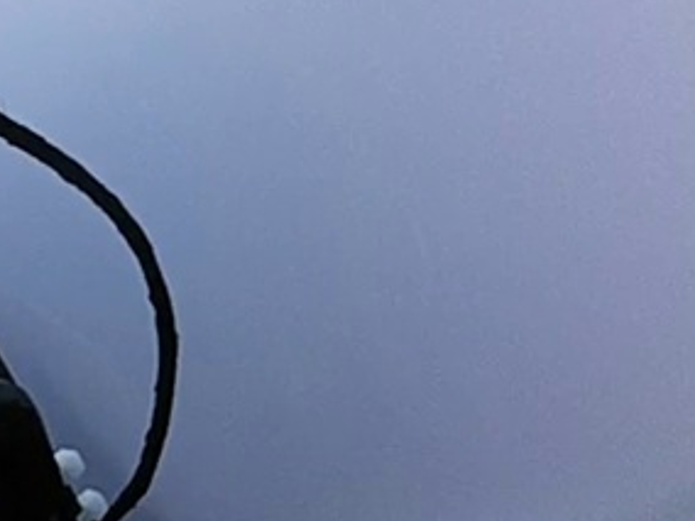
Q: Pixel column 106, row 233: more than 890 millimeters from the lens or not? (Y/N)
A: N
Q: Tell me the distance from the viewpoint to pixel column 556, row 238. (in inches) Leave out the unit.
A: 28.2
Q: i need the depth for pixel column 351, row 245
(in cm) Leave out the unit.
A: 65.9
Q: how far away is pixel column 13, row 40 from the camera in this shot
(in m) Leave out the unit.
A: 0.563
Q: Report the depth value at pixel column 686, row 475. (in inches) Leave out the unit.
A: 31.5
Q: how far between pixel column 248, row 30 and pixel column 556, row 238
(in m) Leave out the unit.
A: 0.317
